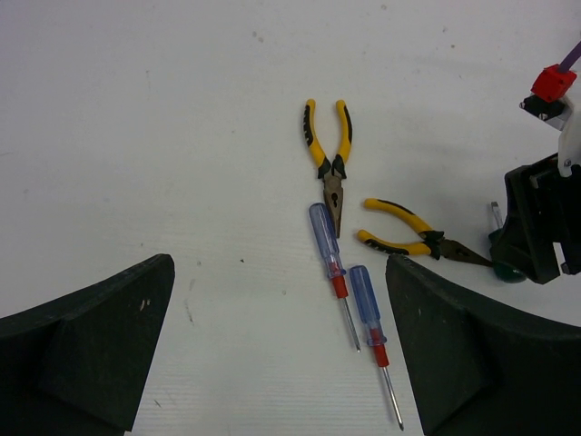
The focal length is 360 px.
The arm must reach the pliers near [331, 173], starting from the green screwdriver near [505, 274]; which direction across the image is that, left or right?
left
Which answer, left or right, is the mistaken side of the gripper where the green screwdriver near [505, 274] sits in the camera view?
left
